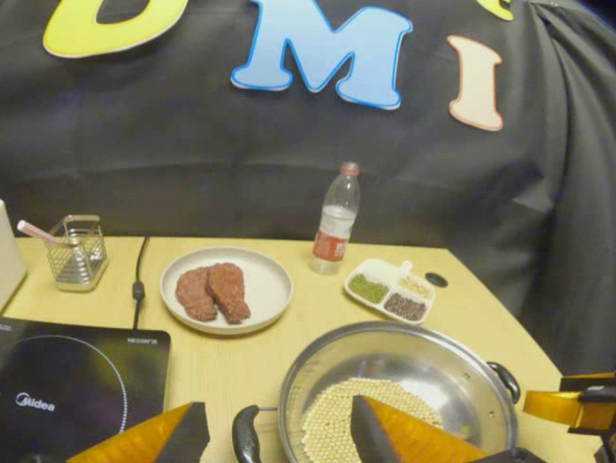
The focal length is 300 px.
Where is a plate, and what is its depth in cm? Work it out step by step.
Location: (266, 278)
Endpoints: (160, 291), (292, 291)
Apparent size = 292 - 160 = 132 px
Real size ~ 21.0 cm
Distance = focal length * real size / apparent size = 300 * 21.0 / 132 = 47.7 cm
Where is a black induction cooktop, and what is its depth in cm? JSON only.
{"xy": [58, 384], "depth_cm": 24.7}
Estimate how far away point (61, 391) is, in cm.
24.0
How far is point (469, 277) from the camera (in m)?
0.62
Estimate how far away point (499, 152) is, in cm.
54.9
